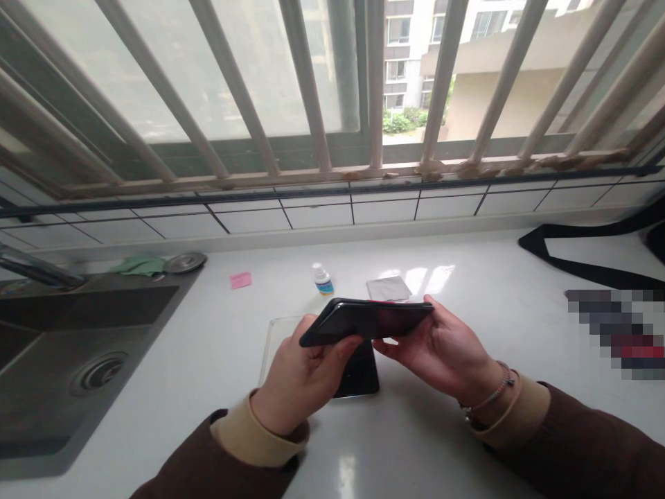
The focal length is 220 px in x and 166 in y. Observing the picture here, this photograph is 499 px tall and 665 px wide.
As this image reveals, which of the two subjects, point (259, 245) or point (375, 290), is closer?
point (375, 290)

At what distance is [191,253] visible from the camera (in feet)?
1.959

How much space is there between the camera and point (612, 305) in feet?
1.000

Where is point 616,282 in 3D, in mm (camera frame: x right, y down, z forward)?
(527, 83, 348)

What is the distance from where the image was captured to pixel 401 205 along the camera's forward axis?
49.4 centimetres

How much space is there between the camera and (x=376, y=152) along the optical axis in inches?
16.26

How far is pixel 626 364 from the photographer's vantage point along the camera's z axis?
11.32 inches

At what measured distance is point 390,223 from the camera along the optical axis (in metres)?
0.533

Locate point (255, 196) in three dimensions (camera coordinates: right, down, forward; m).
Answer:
(-0.154, -0.144, 0.481)

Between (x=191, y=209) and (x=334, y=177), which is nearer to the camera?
(x=334, y=177)

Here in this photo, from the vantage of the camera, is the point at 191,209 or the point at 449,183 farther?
the point at 191,209

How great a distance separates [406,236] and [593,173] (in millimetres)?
427

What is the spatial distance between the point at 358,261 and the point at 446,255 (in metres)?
0.208

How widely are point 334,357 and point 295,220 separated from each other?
0.396 m

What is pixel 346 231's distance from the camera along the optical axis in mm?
545

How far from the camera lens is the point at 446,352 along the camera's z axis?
242 millimetres

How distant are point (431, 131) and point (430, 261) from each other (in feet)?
1.104

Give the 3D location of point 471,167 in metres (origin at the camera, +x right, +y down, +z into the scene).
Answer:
(0.277, -0.217, 0.410)

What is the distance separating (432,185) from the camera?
442mm

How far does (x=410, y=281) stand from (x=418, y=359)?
8.64 inches

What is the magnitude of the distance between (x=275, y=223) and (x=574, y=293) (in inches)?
24.71
